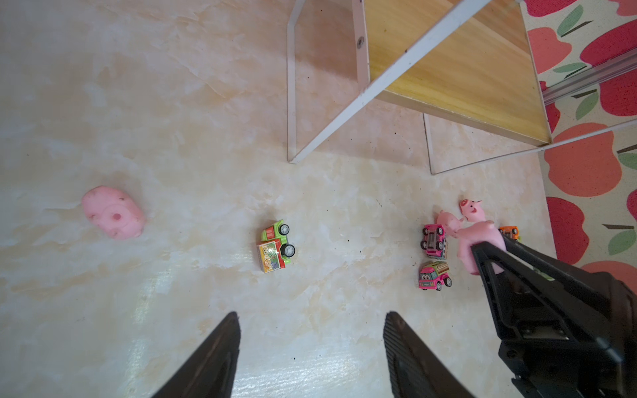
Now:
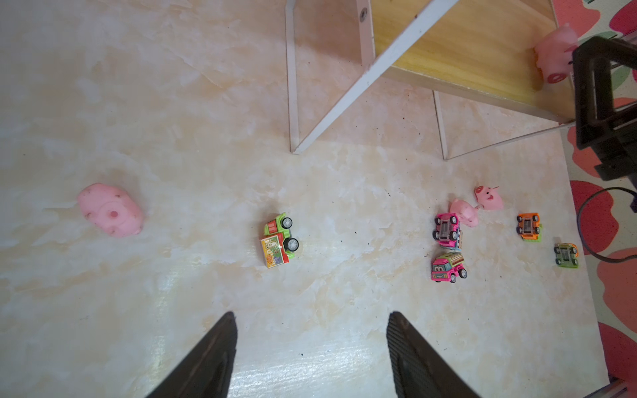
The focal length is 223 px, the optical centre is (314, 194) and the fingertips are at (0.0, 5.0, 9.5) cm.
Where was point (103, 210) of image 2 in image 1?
[107, 212]
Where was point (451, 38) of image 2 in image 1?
[438, 67]
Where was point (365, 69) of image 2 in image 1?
[360, 91]
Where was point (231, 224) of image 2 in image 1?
[230, 229]
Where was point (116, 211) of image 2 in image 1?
[119, 213]
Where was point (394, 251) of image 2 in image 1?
[384, 260]
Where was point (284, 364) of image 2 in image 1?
[277, 368]
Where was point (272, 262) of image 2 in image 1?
[269, 267]
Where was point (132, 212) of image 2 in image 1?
[134, 215]
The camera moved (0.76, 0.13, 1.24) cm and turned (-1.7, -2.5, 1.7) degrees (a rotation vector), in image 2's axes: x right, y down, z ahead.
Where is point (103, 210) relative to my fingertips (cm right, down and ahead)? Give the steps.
In image 1: (107, 212)
Lens distortion: small
Without the rotation = (107, 212) rotated by (1.7, 2.5, -1.7) degrees = (125, 211)
Shift in x = 125 - 103 = 22 px
Pixels from centre = 125 - 314 = -189 px
Depth = (focal length × move right - pixels from centre × move ahead) / shift = (223 × 0.76 - (-189) × 1.24) / 22 = (169.48 - (-234.36)) / 22 = 403.84 / 22 = 18.4 cm
Right of the camera = (x - centre x) × depth / focal length = (103 - 314) × 18.4 / 223 = -17.4 cm
Down from the camera = (y - centre y) × depth / focal length = (210 - 194) × 18.4 / 223 = 1.3 cm
Offset = (right, down, depth) - fingertips = (-17.4, 1.3, 18.4) - (0.0, 5.0, 9.5) = (-17.4, -3.7, 8.9) cm
Would closing now pinch that exact spot? no
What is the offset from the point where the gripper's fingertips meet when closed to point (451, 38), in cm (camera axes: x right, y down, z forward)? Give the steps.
In image 1: (438, 67)
Lens distortion: small, but non-square pixels can throw off triangulation
Depth by eye ≈ 17.9 cm
Right of the camera ≈ 11.0 cm
Down from the camera ≈ -11.8 cm
Offset = (right, down, depth) - fingertips = (11.0, -11.8, 17.9) - (0.0, 5.0, 9.5) = (11.0, -16.8, 8.4) cm
Would closing now pinch that exact spot? no
